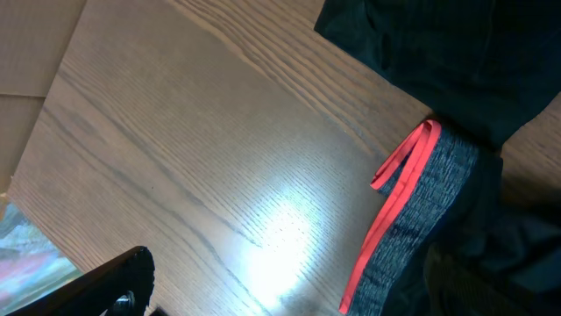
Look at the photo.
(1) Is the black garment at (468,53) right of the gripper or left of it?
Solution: Right
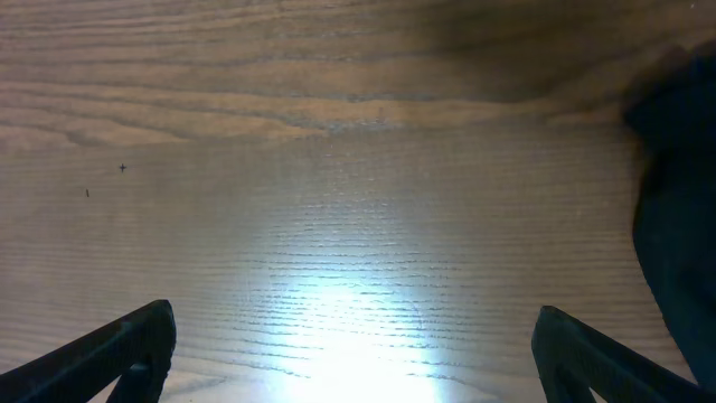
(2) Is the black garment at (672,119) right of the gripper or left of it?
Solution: Right
